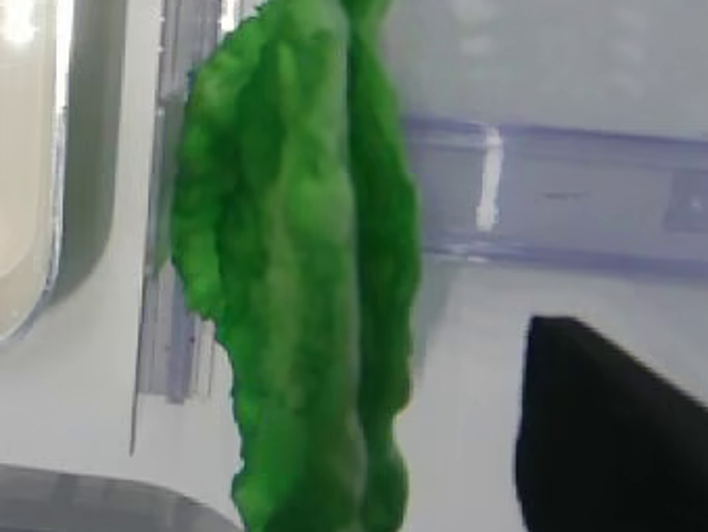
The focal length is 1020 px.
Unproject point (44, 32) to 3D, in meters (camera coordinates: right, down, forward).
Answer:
(-0.071, -0.054, 0.227)

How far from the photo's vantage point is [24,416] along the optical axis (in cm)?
26.0

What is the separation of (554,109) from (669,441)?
157mm

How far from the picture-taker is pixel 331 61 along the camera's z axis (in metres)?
0.13

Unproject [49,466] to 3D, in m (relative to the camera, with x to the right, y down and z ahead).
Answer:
(-0.079, 0.052, 0.265)

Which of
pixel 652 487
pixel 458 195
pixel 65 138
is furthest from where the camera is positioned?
pixel 458 195

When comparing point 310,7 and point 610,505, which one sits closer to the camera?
point 610,505

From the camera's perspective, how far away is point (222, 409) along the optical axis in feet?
0.86

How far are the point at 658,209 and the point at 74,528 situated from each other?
39.3 cm

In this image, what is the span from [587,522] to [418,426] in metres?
0.16

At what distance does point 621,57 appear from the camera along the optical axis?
237mm

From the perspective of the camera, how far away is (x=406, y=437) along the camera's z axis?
26.7 cm

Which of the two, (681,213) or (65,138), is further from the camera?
(681,213)

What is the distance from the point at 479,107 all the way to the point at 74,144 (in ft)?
0.31

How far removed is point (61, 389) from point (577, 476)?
0.583 ft

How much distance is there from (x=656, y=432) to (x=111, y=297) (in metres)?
0.18

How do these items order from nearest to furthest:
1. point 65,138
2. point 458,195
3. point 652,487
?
1. point 652,487
2. point 65,138
3. point 458,195

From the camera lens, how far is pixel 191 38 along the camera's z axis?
0.755 feet

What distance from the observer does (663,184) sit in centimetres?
24.7

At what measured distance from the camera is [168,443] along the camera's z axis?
0.866 feet

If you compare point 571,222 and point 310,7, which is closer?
point 310,7

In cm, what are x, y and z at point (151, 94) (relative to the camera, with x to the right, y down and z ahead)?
(-4.7, -4.0, 23.4)

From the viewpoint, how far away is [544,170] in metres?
0.24
